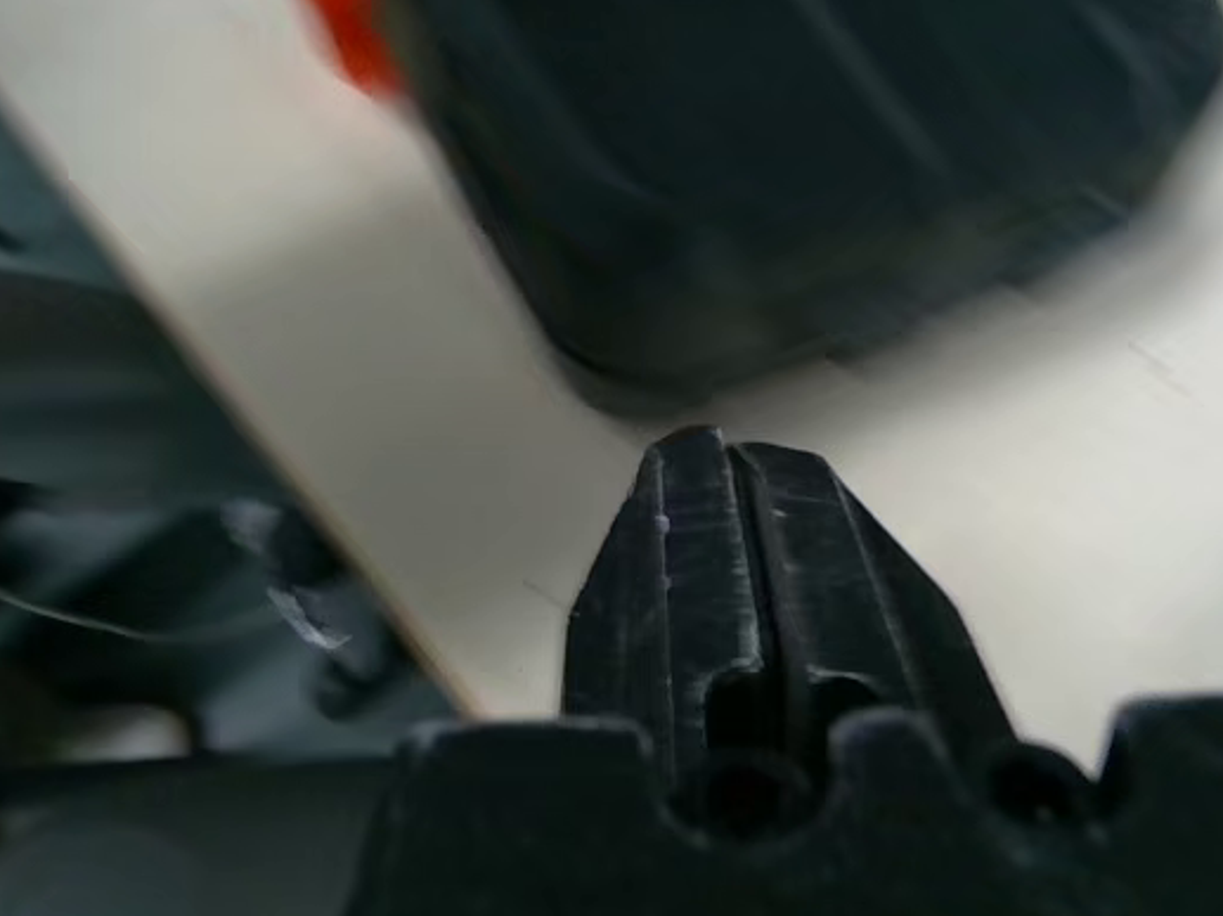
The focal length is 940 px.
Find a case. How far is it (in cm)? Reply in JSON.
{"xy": [793, 91], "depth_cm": 17.1}
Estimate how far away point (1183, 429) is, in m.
0.206
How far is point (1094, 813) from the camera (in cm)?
6.1
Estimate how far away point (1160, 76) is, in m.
0.186
